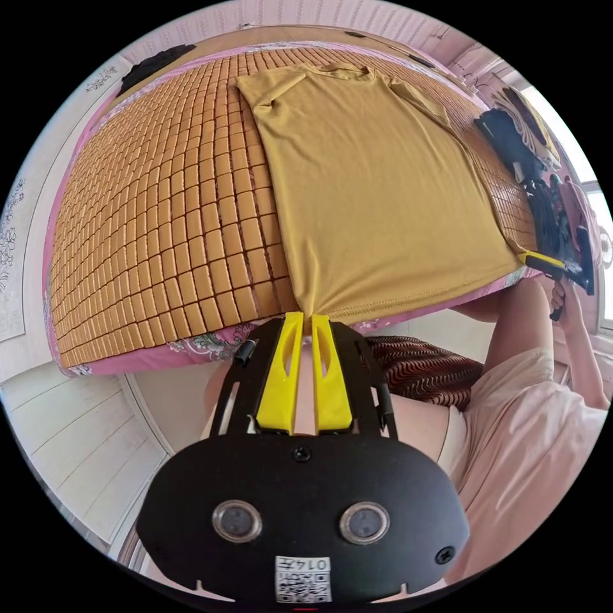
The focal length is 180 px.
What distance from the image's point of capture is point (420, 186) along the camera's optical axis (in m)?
0.230

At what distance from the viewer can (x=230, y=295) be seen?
0.220 metres

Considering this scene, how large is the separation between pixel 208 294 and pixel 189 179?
192 millimetres

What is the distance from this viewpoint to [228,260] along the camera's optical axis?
216 mm

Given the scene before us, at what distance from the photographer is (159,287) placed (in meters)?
0.211

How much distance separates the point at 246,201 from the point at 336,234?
0.430 feet

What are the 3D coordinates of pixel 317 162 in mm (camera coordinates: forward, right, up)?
(212, 12, 222)

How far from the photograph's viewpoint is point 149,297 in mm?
210

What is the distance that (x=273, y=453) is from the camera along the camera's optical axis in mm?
45

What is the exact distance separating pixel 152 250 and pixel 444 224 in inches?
18.85

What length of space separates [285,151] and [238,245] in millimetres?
167

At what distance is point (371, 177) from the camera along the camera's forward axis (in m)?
0.221

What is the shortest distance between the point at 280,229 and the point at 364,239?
0.113 meters

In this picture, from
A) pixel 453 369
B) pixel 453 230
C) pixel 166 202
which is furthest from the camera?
pixel 453 369

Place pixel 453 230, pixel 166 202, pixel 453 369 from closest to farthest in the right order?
pixel 166 202
pixel 453 230
pixel 453 369

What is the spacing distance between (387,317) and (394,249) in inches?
3.89

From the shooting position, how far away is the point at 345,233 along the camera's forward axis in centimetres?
22.4

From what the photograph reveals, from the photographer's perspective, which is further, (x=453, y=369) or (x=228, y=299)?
(x=453, y=369)

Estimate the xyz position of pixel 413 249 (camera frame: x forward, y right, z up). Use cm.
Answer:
(23.6, 15.6, 9.4)

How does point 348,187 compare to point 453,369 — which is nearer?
point 348,187

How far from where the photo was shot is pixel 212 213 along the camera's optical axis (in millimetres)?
208

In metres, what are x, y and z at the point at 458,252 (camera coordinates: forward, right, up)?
(0.246, 0.267, 0.107)

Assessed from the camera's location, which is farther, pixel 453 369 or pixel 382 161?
pixel 453 369
